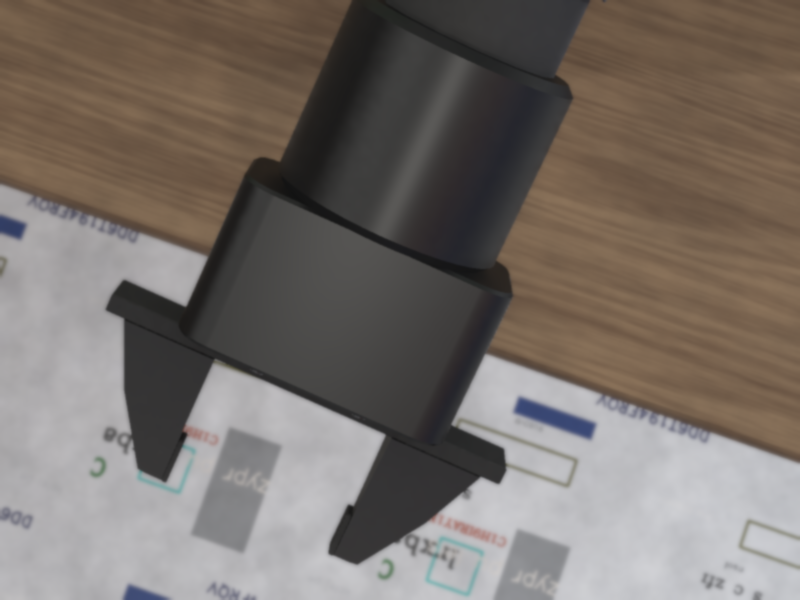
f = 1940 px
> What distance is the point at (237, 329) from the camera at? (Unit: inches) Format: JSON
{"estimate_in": 23}
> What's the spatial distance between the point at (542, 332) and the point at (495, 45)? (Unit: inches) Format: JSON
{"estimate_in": 18}
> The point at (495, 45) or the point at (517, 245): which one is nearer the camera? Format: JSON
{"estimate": "point at (495, 45)"}
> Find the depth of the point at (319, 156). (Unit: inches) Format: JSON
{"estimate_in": 22}
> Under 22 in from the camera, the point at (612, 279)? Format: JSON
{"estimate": false}
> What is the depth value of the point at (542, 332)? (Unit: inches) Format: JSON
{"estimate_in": 39}
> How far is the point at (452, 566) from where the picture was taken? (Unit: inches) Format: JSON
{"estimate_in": 70}
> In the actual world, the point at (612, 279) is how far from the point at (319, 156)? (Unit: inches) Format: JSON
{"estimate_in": 18}
